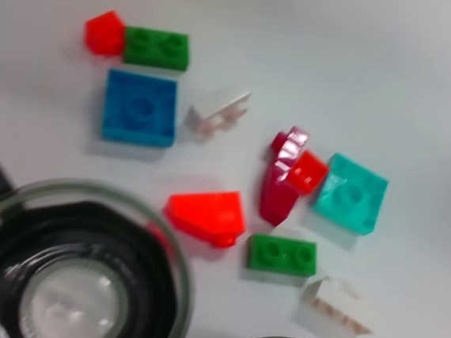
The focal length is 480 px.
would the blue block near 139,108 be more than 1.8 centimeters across Yes
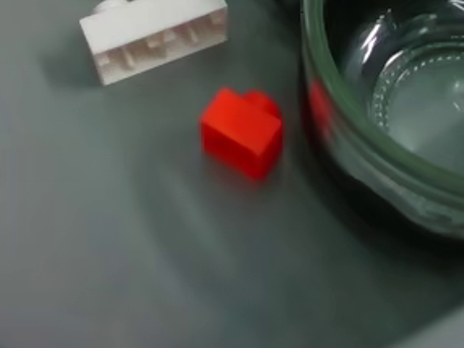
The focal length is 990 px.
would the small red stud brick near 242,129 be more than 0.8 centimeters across Yes
